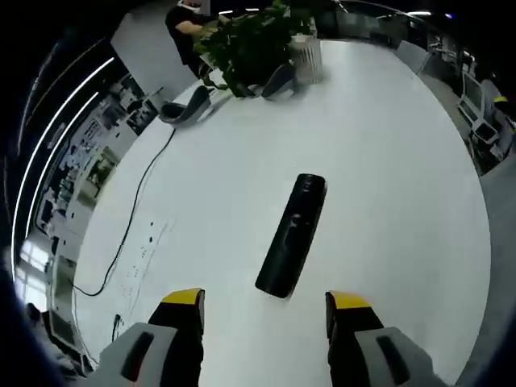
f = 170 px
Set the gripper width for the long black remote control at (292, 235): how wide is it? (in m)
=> 0.044 meters
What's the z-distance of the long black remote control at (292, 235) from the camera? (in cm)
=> 19.5 centimeters
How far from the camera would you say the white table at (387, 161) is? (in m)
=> 0.218 meters
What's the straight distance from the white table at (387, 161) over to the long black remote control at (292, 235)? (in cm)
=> 19.7 centimeters
